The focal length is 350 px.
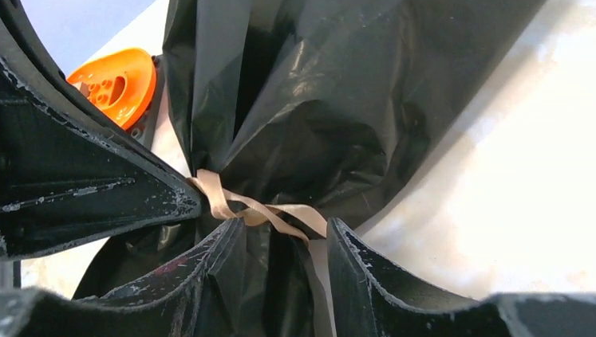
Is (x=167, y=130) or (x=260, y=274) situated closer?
(x=260, y=274)

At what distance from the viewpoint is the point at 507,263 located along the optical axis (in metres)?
0.17

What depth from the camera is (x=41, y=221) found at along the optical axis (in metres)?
0.14

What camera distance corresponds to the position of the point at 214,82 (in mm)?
178

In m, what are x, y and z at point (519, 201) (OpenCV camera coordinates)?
(0.112, 0.017, 0.174)

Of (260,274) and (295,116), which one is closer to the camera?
(295,116)

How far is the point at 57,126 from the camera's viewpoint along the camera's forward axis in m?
0.13

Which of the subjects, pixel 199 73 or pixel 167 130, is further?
pixel 167 130

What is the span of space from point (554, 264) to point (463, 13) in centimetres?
12.3

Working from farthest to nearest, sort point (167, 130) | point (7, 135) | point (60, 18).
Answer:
point (60, 18) → point (167, 130) → point (7, 135)

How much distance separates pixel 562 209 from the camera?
166 millimetres

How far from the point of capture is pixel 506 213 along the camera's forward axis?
0.17 metres

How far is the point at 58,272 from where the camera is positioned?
11.64 inches

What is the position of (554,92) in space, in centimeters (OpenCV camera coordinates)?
(13.8, -4.1, 18.7)

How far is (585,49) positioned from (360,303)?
0.20 meters

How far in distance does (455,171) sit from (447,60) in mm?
61

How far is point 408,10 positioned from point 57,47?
47.3cm

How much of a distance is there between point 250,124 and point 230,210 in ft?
0.13

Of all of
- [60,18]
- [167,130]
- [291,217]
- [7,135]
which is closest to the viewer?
[7,135]

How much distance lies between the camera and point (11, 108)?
0.12 m

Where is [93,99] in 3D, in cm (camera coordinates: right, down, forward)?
(-18.8, -6.4, 31.3)

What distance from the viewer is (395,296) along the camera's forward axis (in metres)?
0.07

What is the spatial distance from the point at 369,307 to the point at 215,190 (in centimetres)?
11.0
